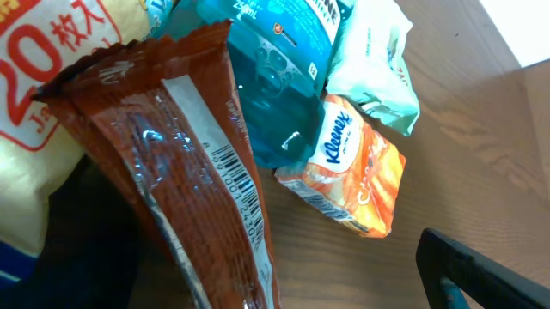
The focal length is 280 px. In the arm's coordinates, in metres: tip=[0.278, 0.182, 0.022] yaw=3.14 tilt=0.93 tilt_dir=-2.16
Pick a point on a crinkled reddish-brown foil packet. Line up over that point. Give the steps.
Crinkled reddish-brown foil packet: pixel (172, 147)
Where the gripper would land: (272, 255)
Offset right in the image: about -0.043 m
Offset up in the image: about 0.024 m
Image right, in the arm's axes = (cos(yaw), sin(yaw)) = (cos(3.14), sin(3.14)) = (-1.000, 0.002)
Image up, in the arm's axes = (-sin(yaw), cos(yaw)) = (-0.002, -1.000)
Move = offset right * image right + offset up * image up = -0.043 * (-1.000, 0.002) + 0.024 * (-0.002, -1.000) = (0.043, -0.024) m
Target = tip + move = (0.278, 0.182) + (0.043, -0.024) = (0.321, 0.158) m
Length of the move = sqrt(0.043^2 + (-0.024)^2) = 0.049 m
Already lined up (within 0.02 m)? 0.049 >= 0.02, so no
